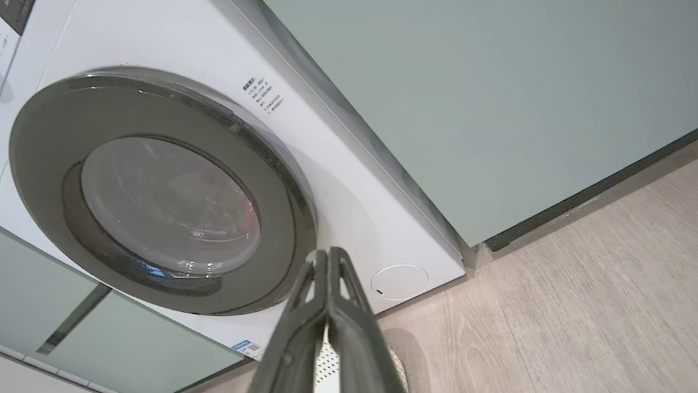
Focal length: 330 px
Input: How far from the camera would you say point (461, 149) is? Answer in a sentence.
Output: That's 474 millimeters.
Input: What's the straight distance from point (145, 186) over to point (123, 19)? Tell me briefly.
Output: Around 262 millimeters, point to point.
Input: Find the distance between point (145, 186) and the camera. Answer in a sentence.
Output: It's roughly 515 millimeters from the lens.
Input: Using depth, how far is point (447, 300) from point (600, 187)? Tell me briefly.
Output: Straight line: 324 millimeters.
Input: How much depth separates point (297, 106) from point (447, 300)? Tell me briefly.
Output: About 234 millimeters.
